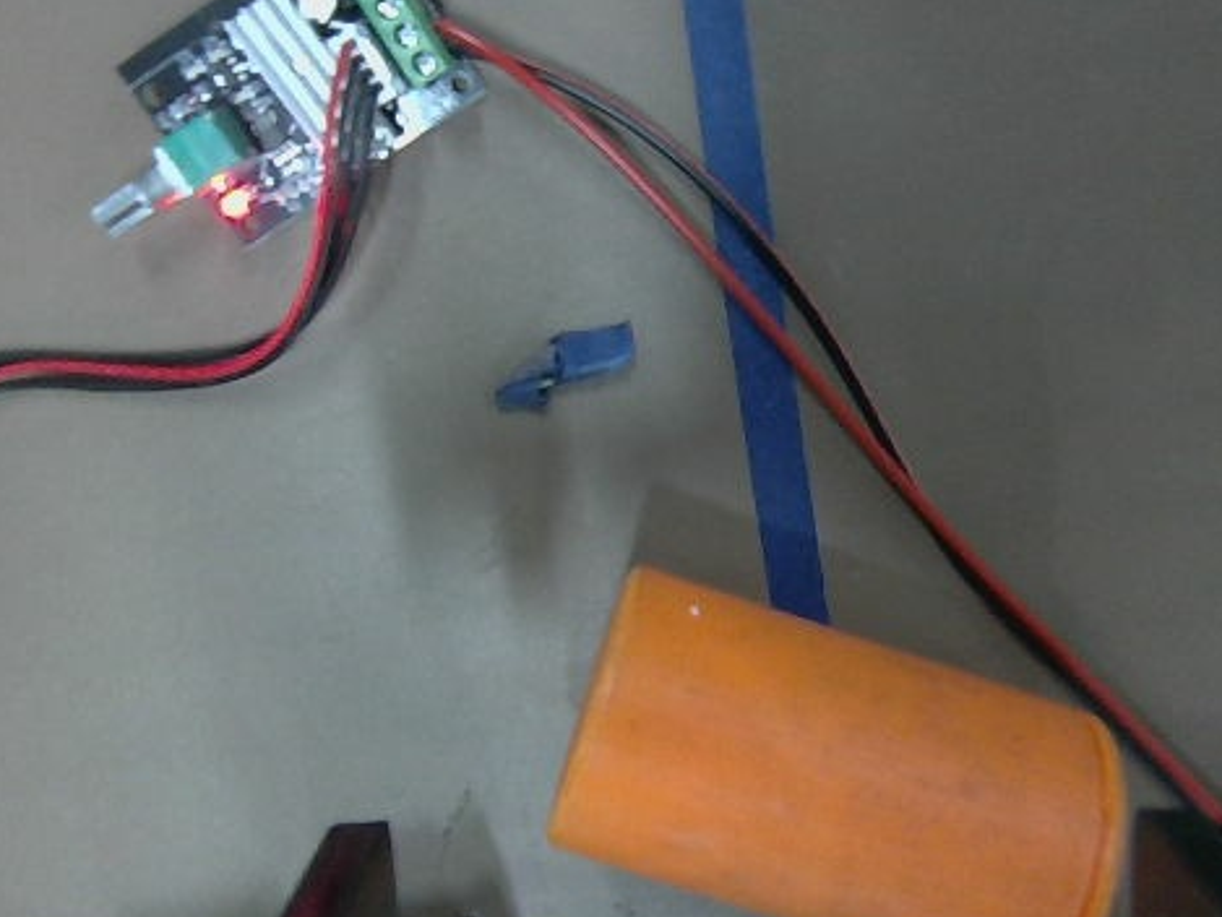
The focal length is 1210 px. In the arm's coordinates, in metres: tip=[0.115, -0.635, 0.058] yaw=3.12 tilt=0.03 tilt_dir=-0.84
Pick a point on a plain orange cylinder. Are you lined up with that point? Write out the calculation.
Plain orange cylinder: pixel (835, 782)
Going straight down, the gripper lands at: (746, 787)
Gap right in the image ≈ 0.013 m
Gap up in the image ≈ 0.000 m
Image right, in the arm's axes = (cos(yaw), sin(yaw)) = (cos(3.12), sin(3.12)) = (-1.000, 0.022)
Image up, in the arm's axes = (-sin(yaw), cos(yaw)) = (-0.022, -1.000)
Move = gap right × image right + gap up × image up = 0.013 × (-1.000, 0.022) + 0.000 × (-0.022, -1.000) = (-0.013, 0.000) m
Target = tip + move = (0.115, -0.635) + (-0.013, 0.000) = (0.102, -0.635) m
Length of the move = √((-0.013)² + 0.000²) = 0.013 m
Lined up (within 0.02 m)? 0.013 < 0.02, so yes
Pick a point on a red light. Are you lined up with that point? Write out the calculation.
Red light: pixel (238, 199)
Going straight down, the gripper lands at: (746, 787)
Gap right in the image ≈ -0.084 m
Gap up in the image ≈ 0.091 m
Image right, in the arm's axes = (cos(yaw), sin(yaw)) = (cos(3.12), sin(3.12)) = (-1.000, 0.022)
Image up, in the arm's axes = (-sin(yaw), cos(yaw)) = (-0.022, -1.000)
Move = gap right × image right + gap up × image up = -0.084 × (-1.000, 0.022) + 0.091 × (-0.022, -1.000) = (0.082, -0.093) m
Target = tip + move = (0.115, -0.635) + (0.082, -0.093) = (0.197, -0.728) m
Length of the move = √(0.082² + (-0.093)²) = 0.124 m
Lined up (within 0.02 m)? 0.124 ≥ 0.02, so no
